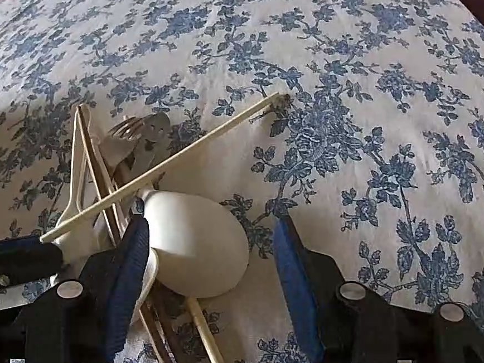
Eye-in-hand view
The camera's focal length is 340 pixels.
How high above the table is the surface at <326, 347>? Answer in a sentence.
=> Its height is 95 mm.
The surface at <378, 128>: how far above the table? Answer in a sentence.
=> Its height is 0 mm.
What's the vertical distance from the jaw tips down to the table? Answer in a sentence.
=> I'd estimate 55 mm.
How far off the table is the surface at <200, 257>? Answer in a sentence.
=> It's 19 mm up.
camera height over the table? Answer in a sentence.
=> The camera is at 174 mm.
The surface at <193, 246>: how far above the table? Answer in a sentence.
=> Its height is 22 mm.
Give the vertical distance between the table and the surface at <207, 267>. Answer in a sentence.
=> Its height is 16 mm.
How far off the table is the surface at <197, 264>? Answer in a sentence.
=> It's 18 mm up.
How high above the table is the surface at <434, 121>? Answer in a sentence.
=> Its height is 0 mm.
